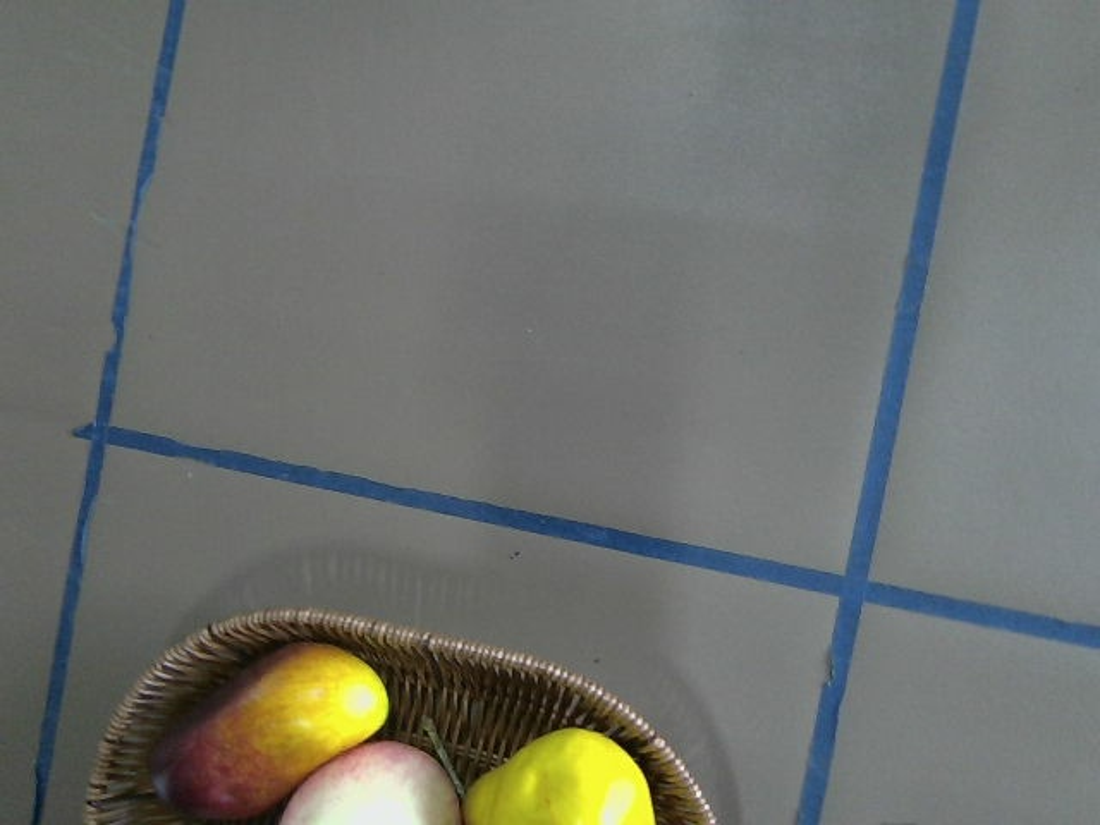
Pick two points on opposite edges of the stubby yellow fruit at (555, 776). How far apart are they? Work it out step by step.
Actual span ~ 7.2 cm
Edges: (482, 776), (643, 776)
Span in the image = 643 - 482 = 161 px
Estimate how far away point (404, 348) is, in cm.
40.8
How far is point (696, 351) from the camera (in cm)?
38.1
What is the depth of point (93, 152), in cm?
44.3
